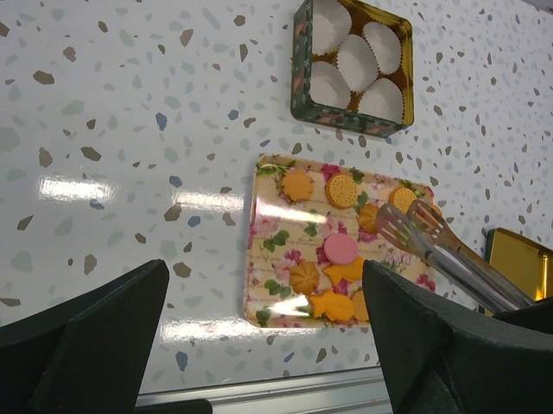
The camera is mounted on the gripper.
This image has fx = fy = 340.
Is the pink cookie near (340,247) thinner than 4 inches across?
Answer: Yes.
Could you work out how the tray near (289,232) must move to reach the orange cookie near (340,185), in terms of the camera's left/right, up/down and forward/back? In inches, please. Roughly is fine.
Answer: Right by 3 inches; up by 2 inches; forward by 1 inch.
